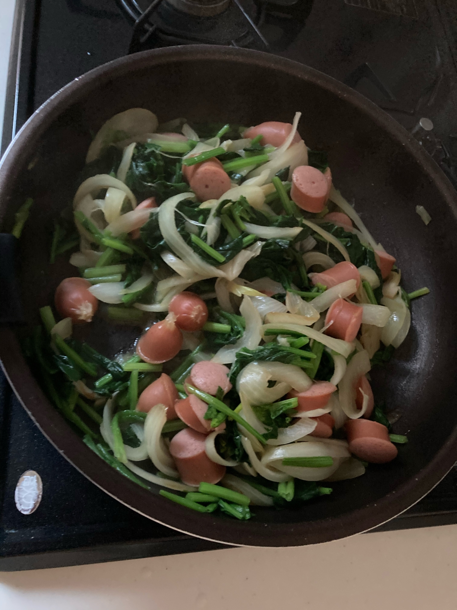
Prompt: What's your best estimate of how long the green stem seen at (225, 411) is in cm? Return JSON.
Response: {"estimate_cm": 5.0}

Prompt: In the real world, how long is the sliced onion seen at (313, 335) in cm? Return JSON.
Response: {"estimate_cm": 5.2}

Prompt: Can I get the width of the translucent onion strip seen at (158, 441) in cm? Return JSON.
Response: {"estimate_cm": 0.9}

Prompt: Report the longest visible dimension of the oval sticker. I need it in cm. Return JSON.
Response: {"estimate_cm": 2.3}

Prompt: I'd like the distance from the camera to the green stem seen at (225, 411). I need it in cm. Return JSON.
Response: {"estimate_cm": 31.7}

